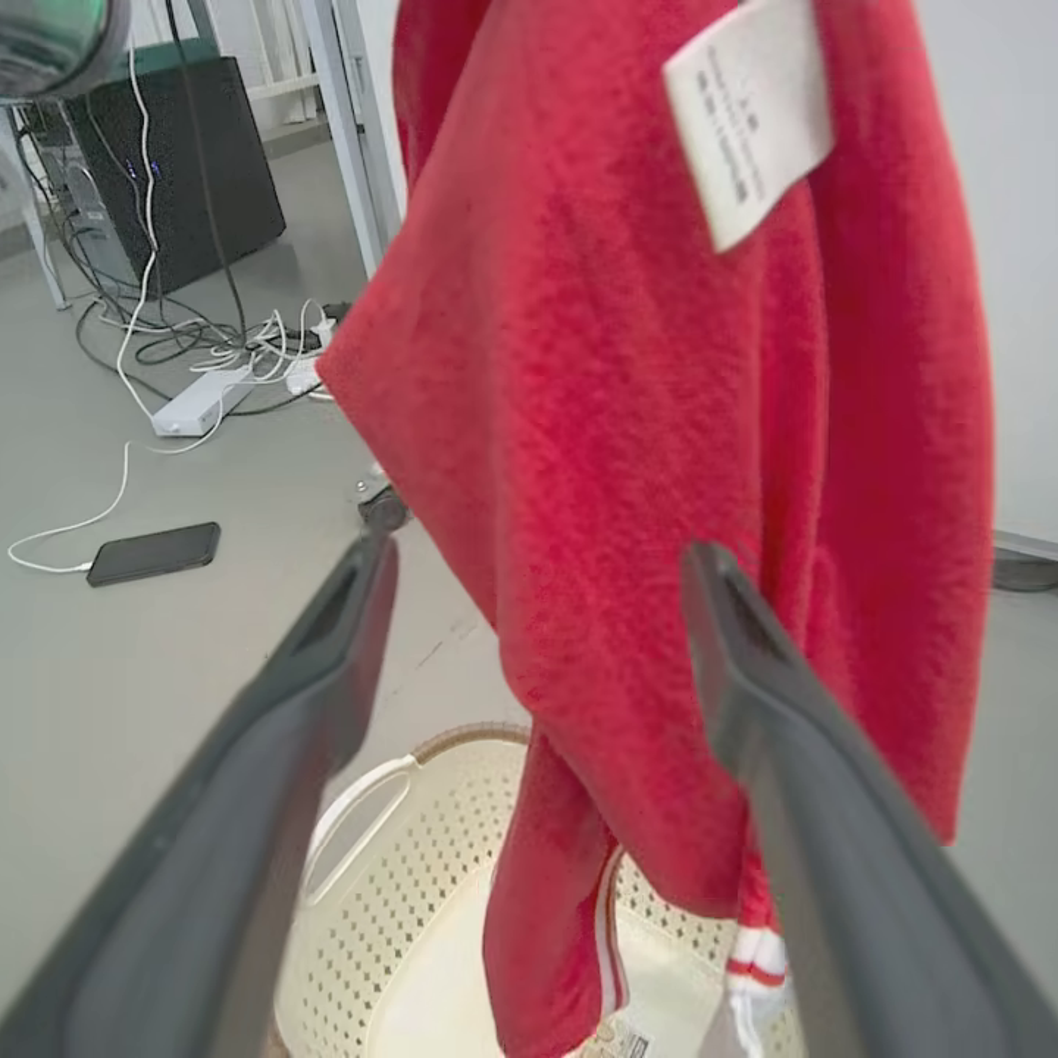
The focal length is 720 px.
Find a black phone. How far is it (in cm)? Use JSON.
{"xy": [152, 551], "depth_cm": 93.4}
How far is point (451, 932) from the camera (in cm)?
51.3
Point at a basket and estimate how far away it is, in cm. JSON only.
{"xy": [403, 882], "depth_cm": 48.6}
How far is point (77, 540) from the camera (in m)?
0.970
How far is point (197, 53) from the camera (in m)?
1.730
